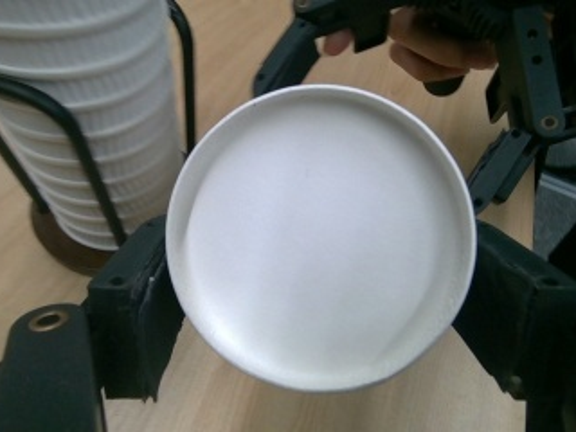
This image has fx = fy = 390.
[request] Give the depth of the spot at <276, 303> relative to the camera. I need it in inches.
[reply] 3.0 in.
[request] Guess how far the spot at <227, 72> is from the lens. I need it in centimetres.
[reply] 35.0 cm.
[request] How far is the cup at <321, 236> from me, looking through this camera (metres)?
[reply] 0.076 m.
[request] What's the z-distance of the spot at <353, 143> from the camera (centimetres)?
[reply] 7.5 cm.
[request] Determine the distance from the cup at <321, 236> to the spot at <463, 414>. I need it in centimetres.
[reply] 19.3 cm.
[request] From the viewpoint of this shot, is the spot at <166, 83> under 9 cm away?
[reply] No.
